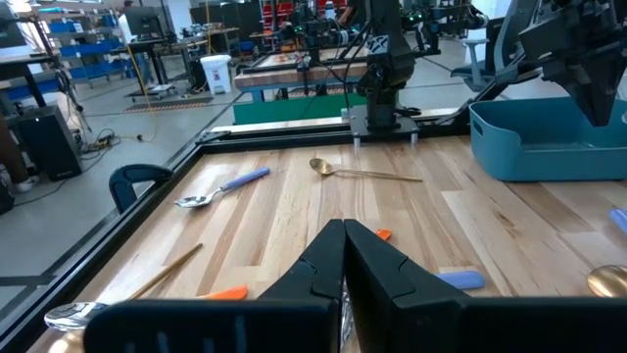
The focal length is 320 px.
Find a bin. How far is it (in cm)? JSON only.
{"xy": [214, 63], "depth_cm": 496.9}
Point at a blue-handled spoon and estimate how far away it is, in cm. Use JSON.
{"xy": [197, 201], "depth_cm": 45.8}
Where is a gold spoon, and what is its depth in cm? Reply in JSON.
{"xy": [320, 166], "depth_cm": 52.0}
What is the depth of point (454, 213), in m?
0.386
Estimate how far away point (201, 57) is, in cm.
512.1
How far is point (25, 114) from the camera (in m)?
2.914
